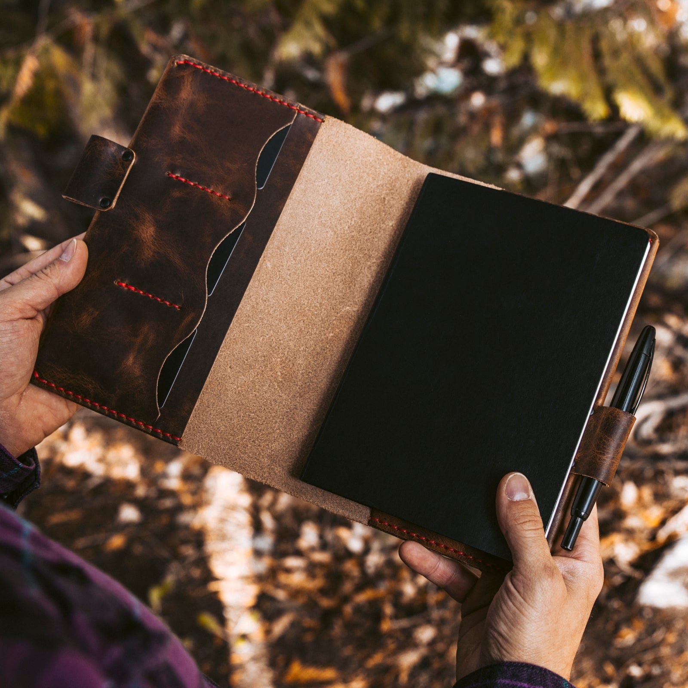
Prompt: Does the black notebook cover located at (477, 358) stretch wider than 8 cm?
Response: Yes.

Prompt: how wide would u say the leather notebook cover located at (239, 277) is
Report lengths in cm.
Response: 30.1 cm.

Prompt: Roughly how long would you say the black pen is, in cm?
Response: 14.2 cm.

